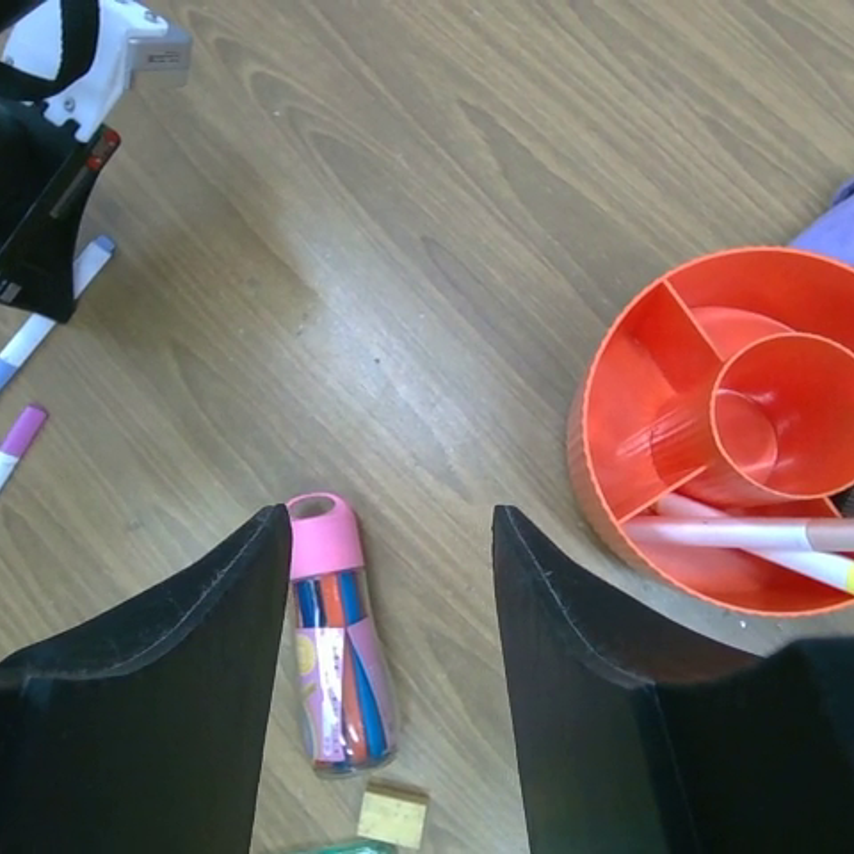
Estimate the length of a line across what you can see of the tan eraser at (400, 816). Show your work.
Actual span ≈ 3.2 cm
Endpoints: (361, 807), (424, 822)
Span in pixels = √((424 − 361)² + (822 − 807)²) = 65 px
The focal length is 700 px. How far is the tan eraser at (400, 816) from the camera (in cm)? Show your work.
Distance from the camera = focal length × actual span / span in pixels = 700 × 3.2 / 65 = 34.5 cm
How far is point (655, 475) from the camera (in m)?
0.33
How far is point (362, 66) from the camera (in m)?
0.42
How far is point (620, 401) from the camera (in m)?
0.34
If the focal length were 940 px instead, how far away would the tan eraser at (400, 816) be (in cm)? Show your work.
Distance from the camera = focal length × actual span / span in pixels = 940 × 3.2 / 65 = 46.3 cm
